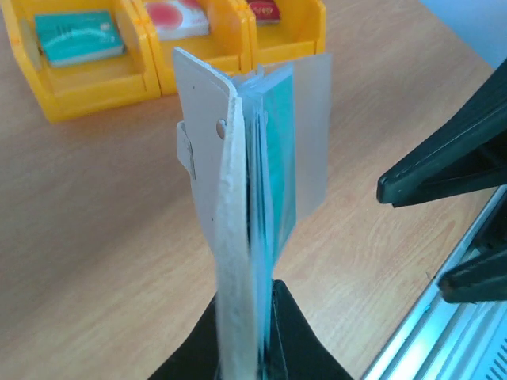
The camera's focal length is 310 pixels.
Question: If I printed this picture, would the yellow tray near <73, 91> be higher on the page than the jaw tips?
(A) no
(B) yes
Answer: B

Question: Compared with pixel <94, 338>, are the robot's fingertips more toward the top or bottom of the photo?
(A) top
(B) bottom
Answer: A

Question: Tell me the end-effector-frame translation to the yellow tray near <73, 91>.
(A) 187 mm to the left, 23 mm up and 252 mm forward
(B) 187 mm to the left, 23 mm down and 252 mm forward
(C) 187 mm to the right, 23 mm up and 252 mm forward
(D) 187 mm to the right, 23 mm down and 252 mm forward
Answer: A

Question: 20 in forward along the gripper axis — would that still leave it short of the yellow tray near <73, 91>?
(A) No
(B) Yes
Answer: A

